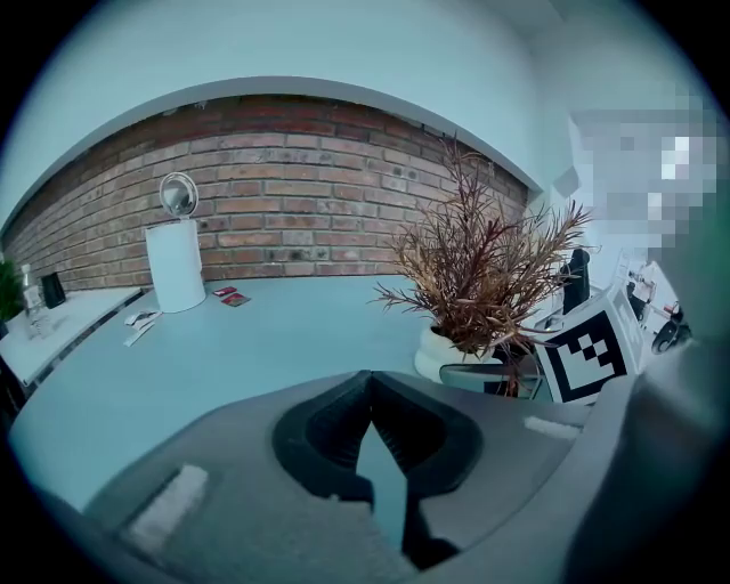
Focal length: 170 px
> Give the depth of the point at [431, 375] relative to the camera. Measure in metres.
0.209 m.
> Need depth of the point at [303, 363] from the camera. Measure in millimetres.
238 mm.
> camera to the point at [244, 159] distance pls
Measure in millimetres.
416 mm.
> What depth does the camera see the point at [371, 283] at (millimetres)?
601 mm.
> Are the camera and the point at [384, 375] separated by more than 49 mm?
Yes.
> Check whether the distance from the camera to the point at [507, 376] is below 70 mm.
No.
